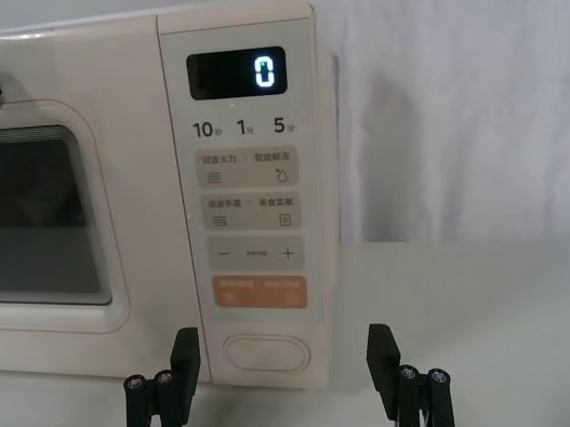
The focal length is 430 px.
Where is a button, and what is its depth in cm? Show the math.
Pixel: (266, 352)
Edge pixels: (224, 351), (309, 354)
Size in pixels = √((309 - 224)² + (354 - 351)²) = 85 px
Real size ≈ 5.6 cm
Distance from the camera = focal length × real size / size in pixels = 430 × 5.6 / 85 = 28.3 cm
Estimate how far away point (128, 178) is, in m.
0.251
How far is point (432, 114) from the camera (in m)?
0.530
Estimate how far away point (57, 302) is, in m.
0.299
